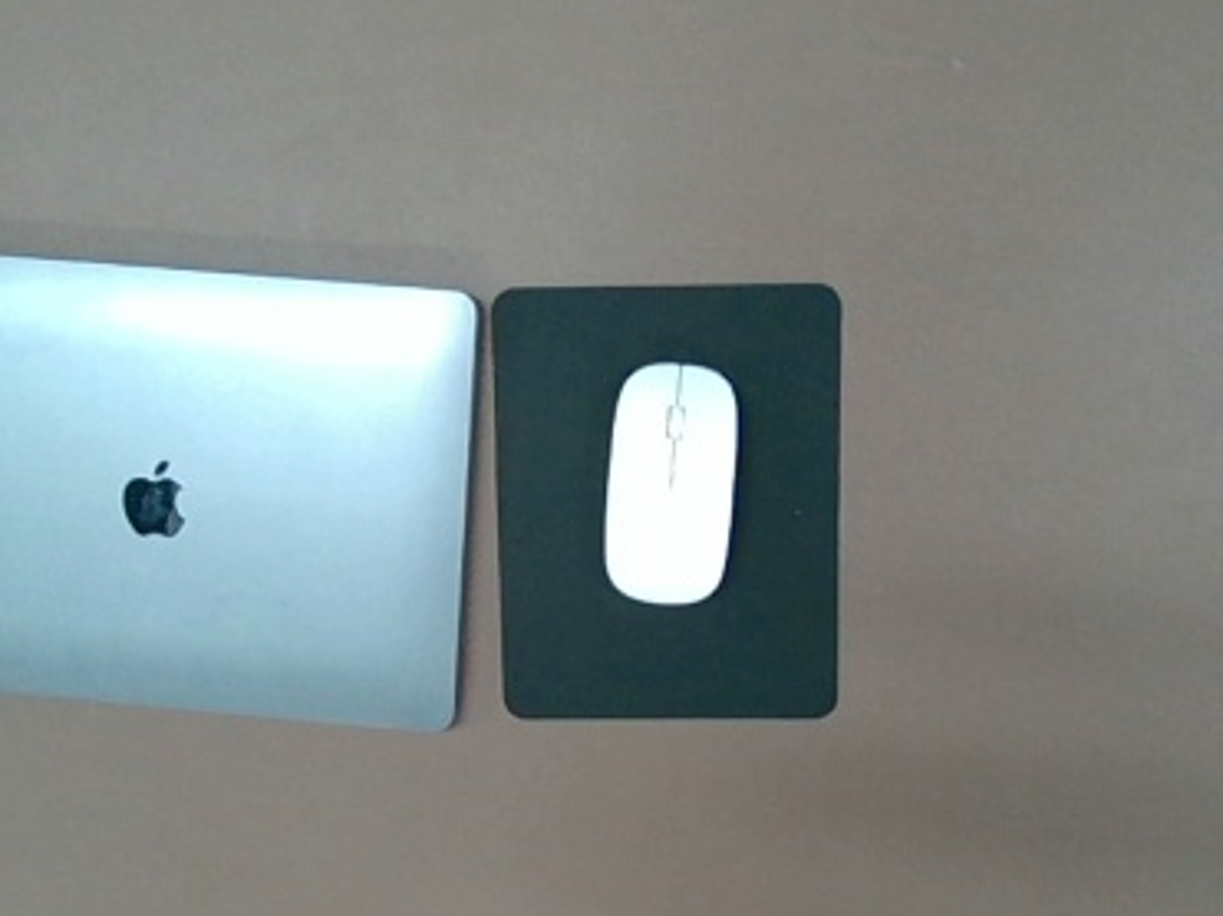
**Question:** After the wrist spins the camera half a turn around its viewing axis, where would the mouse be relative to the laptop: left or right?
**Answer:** left

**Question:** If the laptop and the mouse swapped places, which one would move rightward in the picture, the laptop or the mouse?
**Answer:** the laptop

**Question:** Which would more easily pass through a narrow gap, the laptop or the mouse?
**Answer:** the mouse

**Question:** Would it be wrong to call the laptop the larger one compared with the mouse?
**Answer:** no

